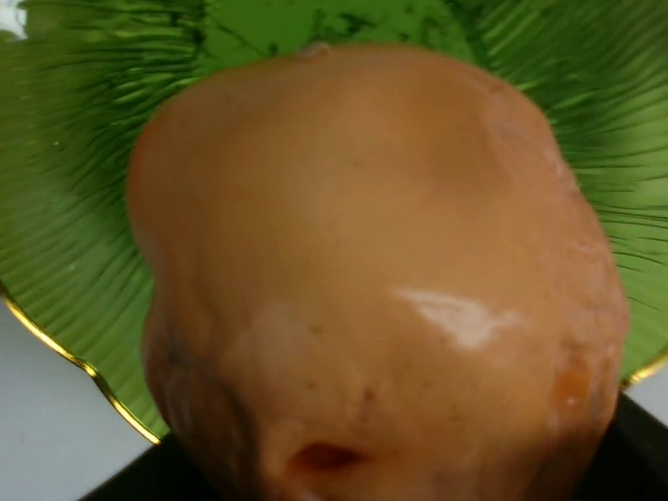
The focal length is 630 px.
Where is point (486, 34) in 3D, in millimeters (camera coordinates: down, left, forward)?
(-73, -52, 212)

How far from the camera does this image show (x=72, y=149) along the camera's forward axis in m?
0.23

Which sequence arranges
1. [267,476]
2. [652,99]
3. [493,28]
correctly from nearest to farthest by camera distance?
[267,476], [652,99], [493,28]

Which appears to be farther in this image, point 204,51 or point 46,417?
point 46,417

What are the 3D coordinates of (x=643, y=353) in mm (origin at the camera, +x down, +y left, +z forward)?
(30, -91, 179)

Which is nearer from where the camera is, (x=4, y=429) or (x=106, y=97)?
(x=106, y=97)

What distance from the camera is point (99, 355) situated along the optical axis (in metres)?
0.22

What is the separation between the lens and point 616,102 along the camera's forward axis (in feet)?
0.62

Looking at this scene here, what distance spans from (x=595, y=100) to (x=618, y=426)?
0.443 feet

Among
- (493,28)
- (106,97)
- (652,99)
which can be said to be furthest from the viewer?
(106,97)

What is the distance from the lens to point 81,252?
232 millimetres

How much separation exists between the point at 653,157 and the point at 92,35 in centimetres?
18.8

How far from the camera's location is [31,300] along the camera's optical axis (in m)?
0.22

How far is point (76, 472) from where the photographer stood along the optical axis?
0.27 meters

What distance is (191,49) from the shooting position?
0.759 ft

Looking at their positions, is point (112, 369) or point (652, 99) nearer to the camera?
point (652, 99)

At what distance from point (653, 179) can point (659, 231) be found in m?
0.02

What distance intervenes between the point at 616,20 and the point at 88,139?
0.18 m

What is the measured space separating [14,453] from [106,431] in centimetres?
4.3

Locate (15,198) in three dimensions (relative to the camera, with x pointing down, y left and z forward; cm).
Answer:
(-1.7, 10.6, 22.4)

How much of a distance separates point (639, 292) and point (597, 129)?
2.09 inches

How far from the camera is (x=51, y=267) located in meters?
0.23

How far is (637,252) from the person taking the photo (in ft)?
0.61
